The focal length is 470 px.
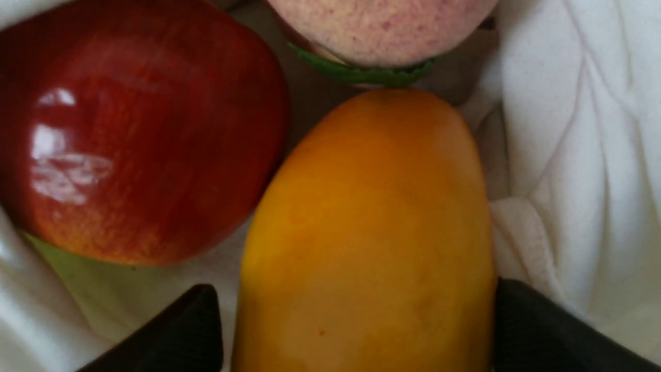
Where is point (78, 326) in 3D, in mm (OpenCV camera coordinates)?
(-59, 32, 110)

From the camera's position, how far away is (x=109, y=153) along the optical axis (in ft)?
0.325

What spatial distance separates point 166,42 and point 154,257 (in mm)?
50

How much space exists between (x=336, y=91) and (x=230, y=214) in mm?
55

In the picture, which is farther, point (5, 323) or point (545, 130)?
point (545, 130)

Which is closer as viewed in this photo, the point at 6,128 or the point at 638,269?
the point at 6,128

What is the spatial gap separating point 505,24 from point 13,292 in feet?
0.449

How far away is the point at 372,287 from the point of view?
0.094 meters

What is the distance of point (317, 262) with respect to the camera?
0.317ft

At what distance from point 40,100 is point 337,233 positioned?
67 mm

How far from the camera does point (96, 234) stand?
10.5cm

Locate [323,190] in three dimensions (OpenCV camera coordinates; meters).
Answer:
(-0.002, 0.000, 0.105)

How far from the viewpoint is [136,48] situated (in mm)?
98

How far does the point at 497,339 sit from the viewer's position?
102 millimetres

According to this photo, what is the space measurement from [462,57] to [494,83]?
0.012 meters

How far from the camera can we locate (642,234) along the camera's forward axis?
12.0cm

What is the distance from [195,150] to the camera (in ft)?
0.349

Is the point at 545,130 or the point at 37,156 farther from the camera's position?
the point at 545,130

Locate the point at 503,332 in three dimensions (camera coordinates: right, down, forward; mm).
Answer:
(34, 28, 93)

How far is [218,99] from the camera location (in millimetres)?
106
